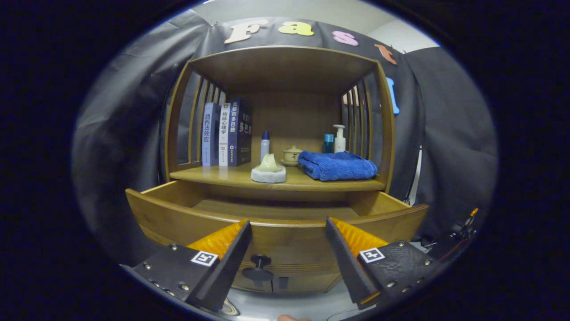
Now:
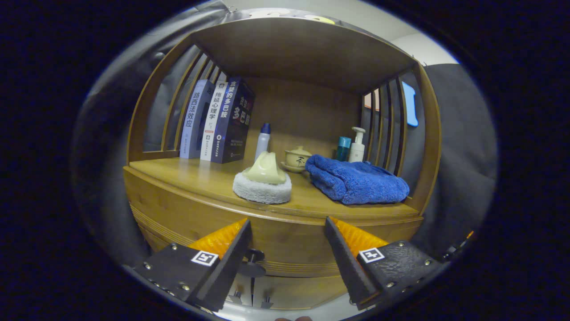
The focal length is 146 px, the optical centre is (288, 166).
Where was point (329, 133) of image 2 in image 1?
[316, 131]
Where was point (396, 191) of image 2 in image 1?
[361, 169]
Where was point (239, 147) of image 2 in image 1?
[247, 152]
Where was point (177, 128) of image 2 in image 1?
[196, 144]
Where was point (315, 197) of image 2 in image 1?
[303, 179]
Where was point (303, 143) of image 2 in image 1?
[296, 143]
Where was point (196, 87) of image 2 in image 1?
[205, 109]
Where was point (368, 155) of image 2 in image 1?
[349, 146]
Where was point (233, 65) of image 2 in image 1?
[229, 85]
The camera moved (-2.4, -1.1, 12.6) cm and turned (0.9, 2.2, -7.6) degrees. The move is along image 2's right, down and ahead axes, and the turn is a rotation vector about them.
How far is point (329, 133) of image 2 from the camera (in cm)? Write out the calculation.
In image 1: (316, 131)
Lens distortion: too large to triangulate
Depth ~ 49.7 cm
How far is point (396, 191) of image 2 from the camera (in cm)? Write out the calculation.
In image 1: (361, 169)
Lens distortion: too large to triangulate
Depth ~ 19.1 cm
